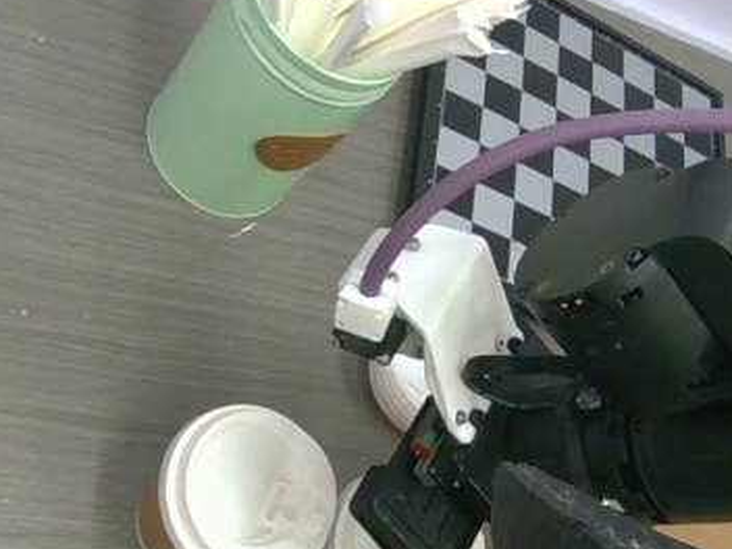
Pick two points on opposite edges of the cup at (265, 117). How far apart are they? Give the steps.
Actual span ≈ 9.5 cm
Endpoints: (189, 46), (312, 161)
Span in pixels = sqrt((312 - 189)^2 + (161 - 46)^2) = 168 px
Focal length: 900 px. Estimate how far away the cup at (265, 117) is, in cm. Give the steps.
Depth = focal length * actual span / span in pixels = 900 * 9.5 / 168 = 50.9 cm
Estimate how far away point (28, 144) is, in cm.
54.5
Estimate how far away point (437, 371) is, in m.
0.328
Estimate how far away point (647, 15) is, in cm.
86.6
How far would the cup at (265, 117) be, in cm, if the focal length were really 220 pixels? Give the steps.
Depth = focal length * actual span / span in pixels = 220 * 9.5 / 168 = 12.4 cm
